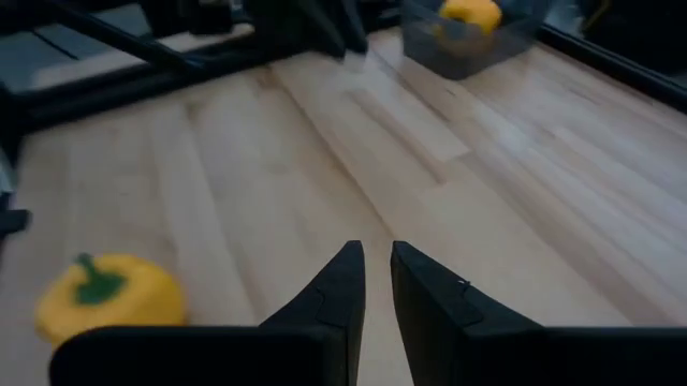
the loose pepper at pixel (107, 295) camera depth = 8.4 inches
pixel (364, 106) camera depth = 17.5 inches
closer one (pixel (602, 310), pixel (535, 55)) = pixel (602, 310)
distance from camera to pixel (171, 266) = 12.0 inches
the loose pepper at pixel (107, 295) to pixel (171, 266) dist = 3.6 inches
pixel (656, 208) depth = 12.6 inches
